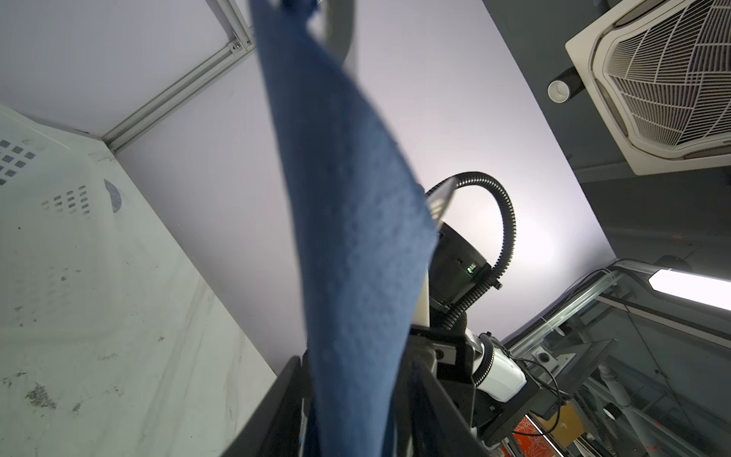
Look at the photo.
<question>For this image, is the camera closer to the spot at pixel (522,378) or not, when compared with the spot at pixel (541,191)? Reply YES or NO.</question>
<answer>YES</answer>
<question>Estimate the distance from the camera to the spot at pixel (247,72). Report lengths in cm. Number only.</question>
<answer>62.9</answer>
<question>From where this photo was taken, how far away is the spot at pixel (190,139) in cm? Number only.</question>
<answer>63.3</answer>
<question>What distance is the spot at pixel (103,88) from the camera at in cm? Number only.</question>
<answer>49.6</answer>
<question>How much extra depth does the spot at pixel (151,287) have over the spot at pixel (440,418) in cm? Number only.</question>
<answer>38.7</answer>
